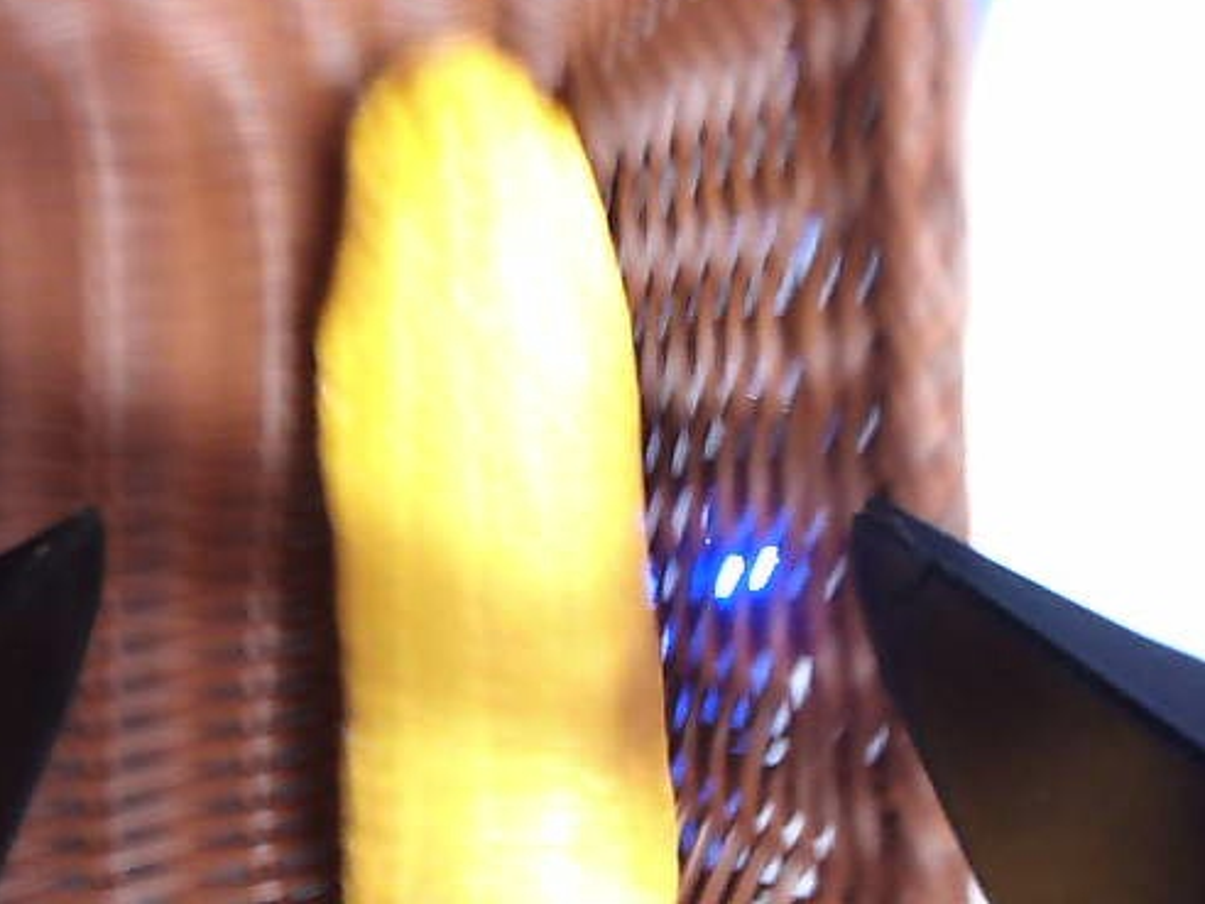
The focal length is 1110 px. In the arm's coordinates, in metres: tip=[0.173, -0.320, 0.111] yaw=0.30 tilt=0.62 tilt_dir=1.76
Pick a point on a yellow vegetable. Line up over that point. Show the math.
Yellow vegetable: at (488, 537)
Where the gripper would land: (454, 564)
Offset right in the picture: about 0.007 m
Offset up in the picture: about 0.004 m
Picture right, in the arm's axes = (cos(yaw), sin(yaw)) = (cos(0.30), sin(0.30)) = (0.955, 0.296)
Picture up, in the arm's axes = (-sin(yaw), cos(yaw)) = (-0.296, 0.955)
Move = offset right * picture right + offset up * picture up = 0.007 * (0.955, 0.296) + 0.004 * (-0.296, 0.955) = (0.006, 0.006) m
New position = tip + move = (0.173, -0.320) + (0.006, 0.006) = (0.179, -0.314) m
Length of the move = sqrt(0.006^2 + 0.006^2) = 0.008 m
Lined up to begin with (within 0.02 m)? 0.008 < 0.02, so yes
